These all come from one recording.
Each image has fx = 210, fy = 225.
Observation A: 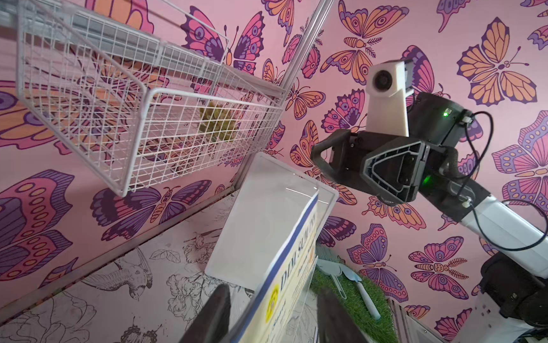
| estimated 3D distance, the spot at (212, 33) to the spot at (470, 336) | 764mm |
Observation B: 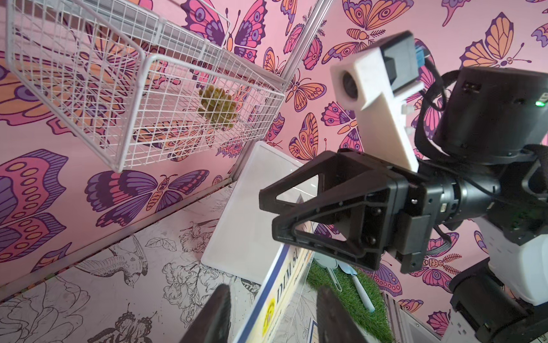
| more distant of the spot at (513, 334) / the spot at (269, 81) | The spot at (269, 81) |
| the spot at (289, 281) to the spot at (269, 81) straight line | 599mm |
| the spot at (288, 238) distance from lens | 152mm |
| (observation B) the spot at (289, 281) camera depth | 160mm |
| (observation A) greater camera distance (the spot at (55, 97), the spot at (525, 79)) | The spot at (525, 79) |
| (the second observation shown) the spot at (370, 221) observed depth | 154mm |
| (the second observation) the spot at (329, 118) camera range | 759mm |
